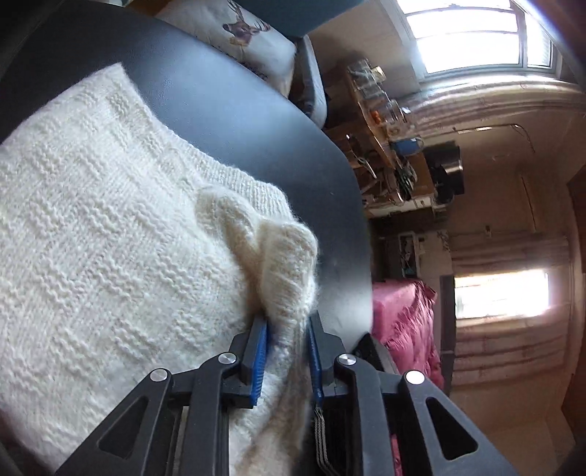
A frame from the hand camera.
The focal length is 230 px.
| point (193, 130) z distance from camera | 20.6 cm |
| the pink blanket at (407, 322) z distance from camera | 110.9 cm |
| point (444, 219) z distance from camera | 222.7 cm |
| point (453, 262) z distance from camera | 217.6 cm |
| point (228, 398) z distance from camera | 6.5 cm |
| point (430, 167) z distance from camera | 187.5 cm |
